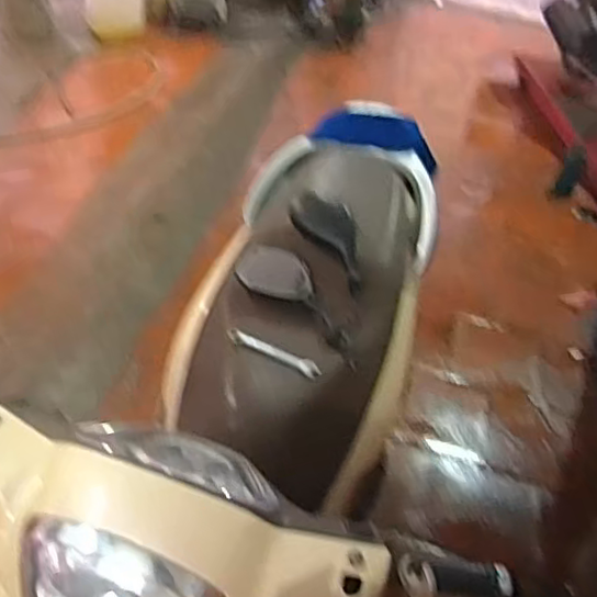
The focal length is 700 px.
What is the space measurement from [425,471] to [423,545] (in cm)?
20.1

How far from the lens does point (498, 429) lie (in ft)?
6.875

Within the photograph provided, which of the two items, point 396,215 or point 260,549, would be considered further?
point 396,215

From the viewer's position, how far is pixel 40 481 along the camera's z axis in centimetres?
62.4

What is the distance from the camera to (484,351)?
235.2 centimetres

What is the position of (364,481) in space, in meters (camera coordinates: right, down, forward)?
(0.114, 0.321, 1.225)

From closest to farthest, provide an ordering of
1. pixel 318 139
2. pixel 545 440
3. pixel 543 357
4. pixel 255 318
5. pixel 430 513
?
pixel 255 318, pixel 318 139, pixel 430 513, pixel 545 440, pixel 543 357

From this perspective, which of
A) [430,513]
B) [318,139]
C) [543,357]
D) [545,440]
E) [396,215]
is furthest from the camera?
[543,357]

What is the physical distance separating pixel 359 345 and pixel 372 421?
0.136 meters

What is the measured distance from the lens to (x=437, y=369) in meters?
2.221

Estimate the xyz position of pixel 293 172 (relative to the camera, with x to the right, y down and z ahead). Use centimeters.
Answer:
(-1.4, -26.8, 152.5)

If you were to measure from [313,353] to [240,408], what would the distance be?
0.151 meters

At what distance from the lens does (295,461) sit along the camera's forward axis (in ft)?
3.639

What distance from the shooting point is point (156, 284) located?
2216mm

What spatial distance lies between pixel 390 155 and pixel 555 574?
1.207m

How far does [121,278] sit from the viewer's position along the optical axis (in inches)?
86.17

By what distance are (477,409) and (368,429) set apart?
3.386 feet

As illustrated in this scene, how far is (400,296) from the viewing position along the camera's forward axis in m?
1.304

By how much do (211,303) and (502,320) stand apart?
56.24 inches

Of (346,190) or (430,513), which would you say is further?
(430,513)

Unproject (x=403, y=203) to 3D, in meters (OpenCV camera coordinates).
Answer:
(0.203, -0.185, 1.417)

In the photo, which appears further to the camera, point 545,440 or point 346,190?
point 545,440

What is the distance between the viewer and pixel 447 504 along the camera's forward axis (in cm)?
184.6
